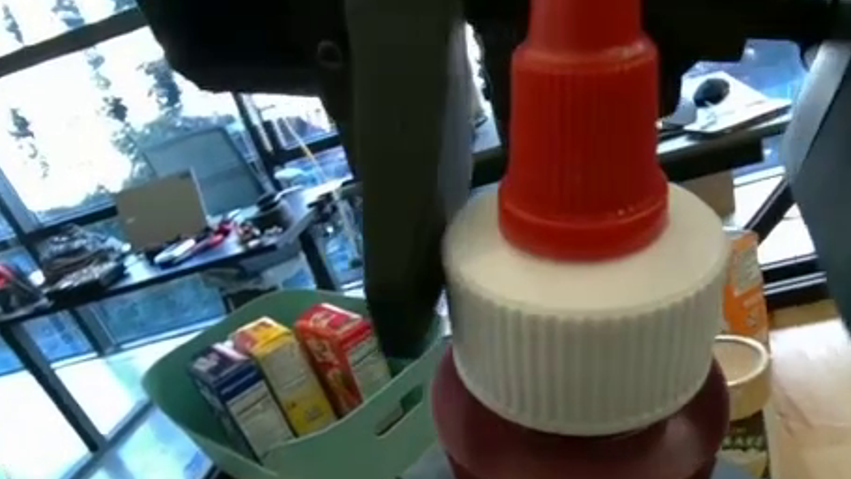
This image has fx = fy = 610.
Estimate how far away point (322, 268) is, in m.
2.204
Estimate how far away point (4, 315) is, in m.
2.023
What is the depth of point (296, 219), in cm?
200.2
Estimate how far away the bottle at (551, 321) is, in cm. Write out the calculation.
True span: about 2.5 cm
Opposite edges: (453, 321), (721, 321)
Apparent span = 721 - 453 = 268 px
Distance from the camera = focal length * true span / apparent span = 610 * 2.5 / 268 = 5.7 cm
